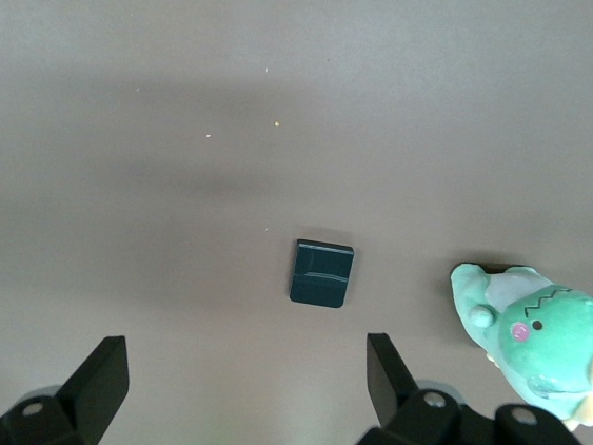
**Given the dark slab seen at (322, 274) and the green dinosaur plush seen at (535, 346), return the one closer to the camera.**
the green dinosaur plush

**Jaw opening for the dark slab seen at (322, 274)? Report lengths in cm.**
That'd be about 7.3 centimeters.

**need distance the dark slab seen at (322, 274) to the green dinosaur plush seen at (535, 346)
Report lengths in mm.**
Somewhere around 237 millimeters.

